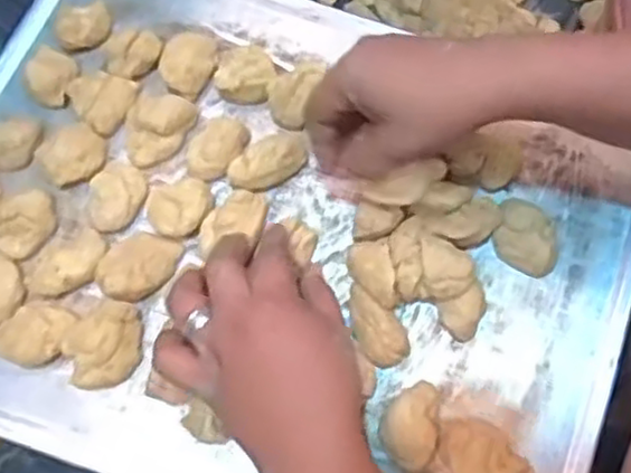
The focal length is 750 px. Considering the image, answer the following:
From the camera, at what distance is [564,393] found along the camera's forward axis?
446mm

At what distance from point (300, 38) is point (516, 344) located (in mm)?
263

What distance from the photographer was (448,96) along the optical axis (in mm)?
391

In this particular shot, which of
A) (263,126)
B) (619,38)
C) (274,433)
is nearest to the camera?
(619,38)

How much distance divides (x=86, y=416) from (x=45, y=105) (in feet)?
0.67

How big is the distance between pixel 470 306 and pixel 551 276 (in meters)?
0.06

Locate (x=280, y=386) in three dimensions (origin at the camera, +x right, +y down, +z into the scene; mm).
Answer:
(-15, 76, 408)

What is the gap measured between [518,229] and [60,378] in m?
0.29

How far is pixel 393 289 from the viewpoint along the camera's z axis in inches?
18.21

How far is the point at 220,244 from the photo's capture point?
469mm

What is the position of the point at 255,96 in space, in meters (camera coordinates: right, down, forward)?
(-0.039, -0.096, 0.519)

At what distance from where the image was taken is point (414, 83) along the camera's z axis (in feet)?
1.29

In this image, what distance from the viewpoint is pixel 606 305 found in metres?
0.46

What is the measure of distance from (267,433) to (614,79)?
256 millimetres

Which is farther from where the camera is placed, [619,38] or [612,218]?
[612,218]

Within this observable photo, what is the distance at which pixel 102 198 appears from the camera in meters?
0.50

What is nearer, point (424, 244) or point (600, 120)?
point (600, 120)

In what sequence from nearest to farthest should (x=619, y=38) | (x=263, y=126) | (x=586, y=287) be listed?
1. (x=619, y=38)
2. (x=586, y=287)
3. (x=263, y=126)

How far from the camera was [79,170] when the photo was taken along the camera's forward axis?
1.687ft

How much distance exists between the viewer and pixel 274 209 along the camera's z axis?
1.665 ft

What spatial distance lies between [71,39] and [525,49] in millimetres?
317

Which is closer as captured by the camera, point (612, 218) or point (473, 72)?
point (473, 72)

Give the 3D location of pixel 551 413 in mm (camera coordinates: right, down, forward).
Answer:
(142, 106, 442)
